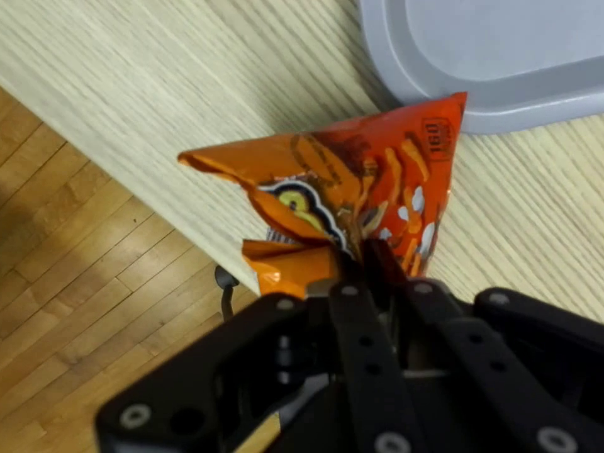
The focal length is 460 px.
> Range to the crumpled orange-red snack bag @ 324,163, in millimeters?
143 millimeters
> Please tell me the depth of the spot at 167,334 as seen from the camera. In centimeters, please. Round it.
118 centimeters
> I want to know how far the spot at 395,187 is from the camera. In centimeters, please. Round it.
16 centimeters
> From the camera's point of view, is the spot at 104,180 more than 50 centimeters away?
Yes
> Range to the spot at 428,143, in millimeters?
168 millimeters
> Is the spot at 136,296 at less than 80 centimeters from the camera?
No
